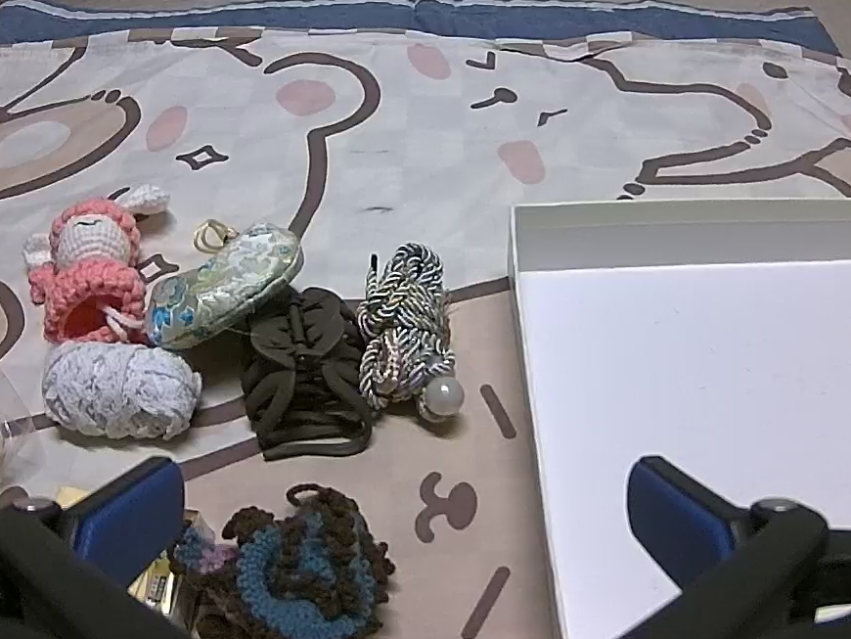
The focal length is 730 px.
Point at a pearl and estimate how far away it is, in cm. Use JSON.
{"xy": [442, 397], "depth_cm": 33.7}
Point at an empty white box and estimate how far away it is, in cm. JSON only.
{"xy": [769, 379], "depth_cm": 35.9}
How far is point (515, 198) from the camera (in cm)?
46.1
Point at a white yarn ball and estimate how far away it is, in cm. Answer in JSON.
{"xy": [118, 388], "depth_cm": 31.9}
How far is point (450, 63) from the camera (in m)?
0.552
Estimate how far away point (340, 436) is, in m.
0.348
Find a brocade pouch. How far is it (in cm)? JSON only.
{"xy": [226, 286], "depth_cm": 32.8}
